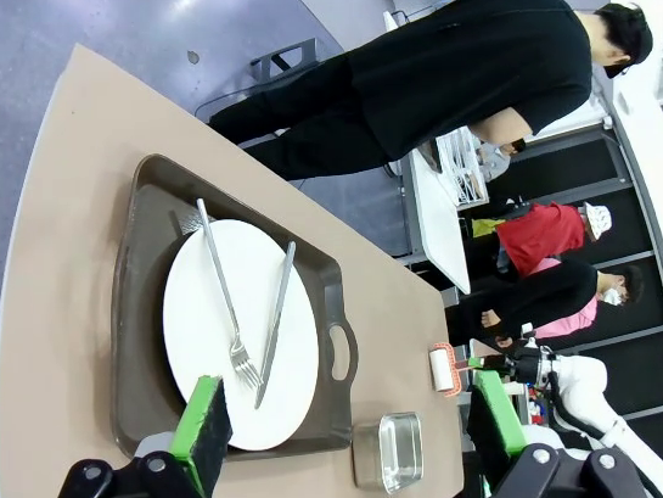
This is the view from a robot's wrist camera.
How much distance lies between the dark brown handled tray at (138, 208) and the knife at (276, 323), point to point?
213 millimeters

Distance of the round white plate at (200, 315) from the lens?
429 millimeters

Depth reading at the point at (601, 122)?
3524 millimeters

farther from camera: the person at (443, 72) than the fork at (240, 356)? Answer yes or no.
yes

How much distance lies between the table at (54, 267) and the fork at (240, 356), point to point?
220 millimeters

